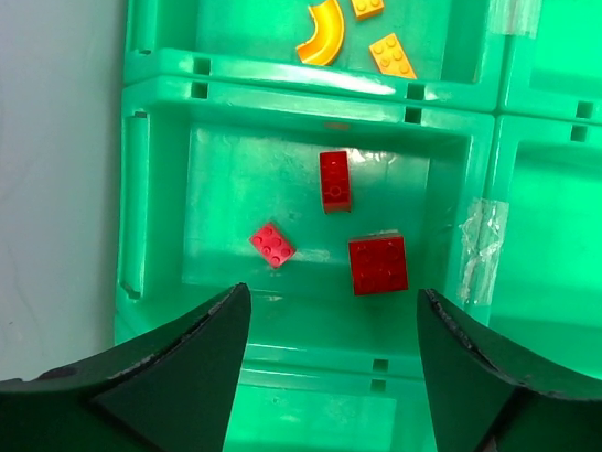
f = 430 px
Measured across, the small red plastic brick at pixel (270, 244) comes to 16mm.
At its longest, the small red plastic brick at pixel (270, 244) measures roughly 23mm.
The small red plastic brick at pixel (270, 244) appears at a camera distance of 255mm.
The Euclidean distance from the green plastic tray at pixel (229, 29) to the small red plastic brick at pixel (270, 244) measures 125mm.
